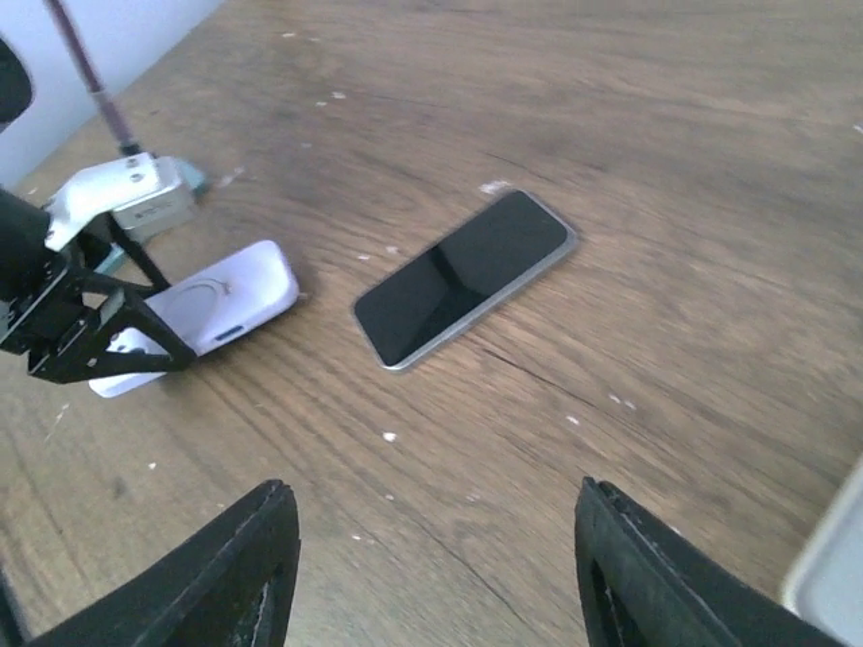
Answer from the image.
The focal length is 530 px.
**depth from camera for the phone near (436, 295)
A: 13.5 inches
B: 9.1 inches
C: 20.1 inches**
A

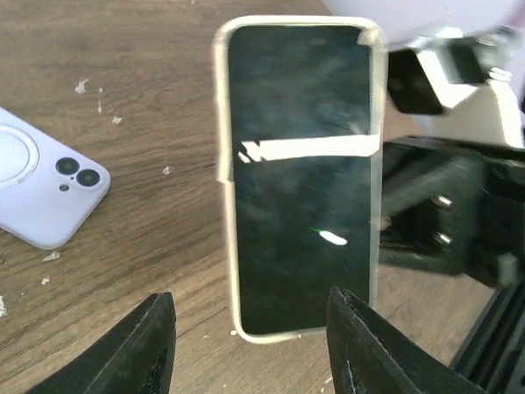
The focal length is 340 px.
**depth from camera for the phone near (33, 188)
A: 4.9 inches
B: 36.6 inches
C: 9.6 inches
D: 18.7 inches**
C

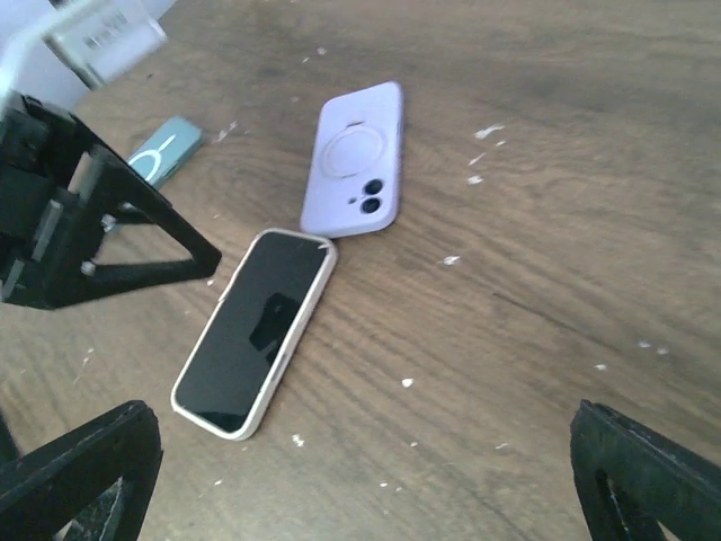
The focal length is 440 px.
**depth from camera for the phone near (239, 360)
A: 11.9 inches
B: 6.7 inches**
A

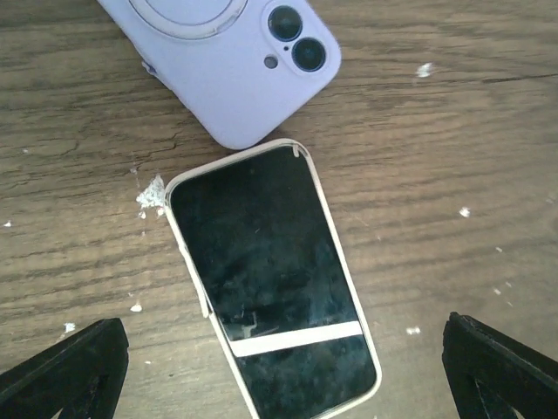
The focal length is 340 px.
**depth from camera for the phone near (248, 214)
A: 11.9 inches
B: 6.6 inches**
B

